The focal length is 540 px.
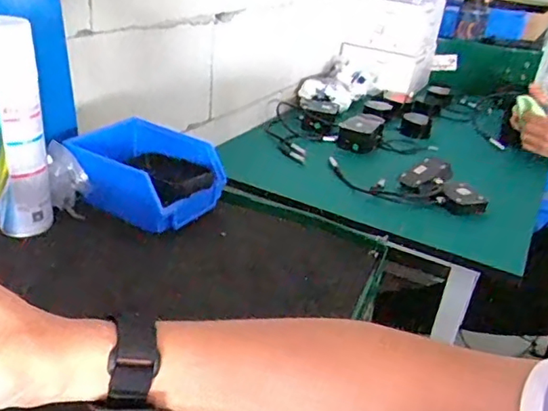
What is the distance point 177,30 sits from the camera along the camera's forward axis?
34.23 inches

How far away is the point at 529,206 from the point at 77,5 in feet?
3.08

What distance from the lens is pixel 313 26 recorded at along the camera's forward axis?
1.28 metres

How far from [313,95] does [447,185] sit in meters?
0.44

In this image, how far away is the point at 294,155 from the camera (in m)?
1.08

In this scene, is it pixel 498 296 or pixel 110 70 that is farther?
pixel 498 296

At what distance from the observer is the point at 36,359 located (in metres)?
0.26

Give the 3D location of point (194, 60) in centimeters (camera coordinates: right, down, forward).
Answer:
(-13.9, -25.2, 93.8)

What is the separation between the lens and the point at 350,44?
4.688ft

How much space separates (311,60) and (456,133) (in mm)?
402

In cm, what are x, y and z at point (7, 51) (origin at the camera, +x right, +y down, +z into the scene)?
(-22.6, -13.0, 45.0)

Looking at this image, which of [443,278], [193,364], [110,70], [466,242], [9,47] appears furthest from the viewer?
[466,242]

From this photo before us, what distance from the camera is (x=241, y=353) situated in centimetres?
31.8

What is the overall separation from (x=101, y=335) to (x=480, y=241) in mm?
1050

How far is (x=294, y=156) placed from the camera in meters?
1.08

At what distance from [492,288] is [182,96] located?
0.81 m

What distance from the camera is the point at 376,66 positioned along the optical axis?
4.677 feet

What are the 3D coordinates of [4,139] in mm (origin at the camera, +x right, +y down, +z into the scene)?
(-237, -58, 467)

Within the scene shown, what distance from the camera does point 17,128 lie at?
46.9 cm

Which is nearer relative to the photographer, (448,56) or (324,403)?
(324,403)

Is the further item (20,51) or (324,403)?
(20,51)

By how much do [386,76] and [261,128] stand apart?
1.569 feet

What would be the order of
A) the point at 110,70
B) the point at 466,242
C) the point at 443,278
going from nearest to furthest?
the point at 110,70, the point at 443,278, the point at 466,242
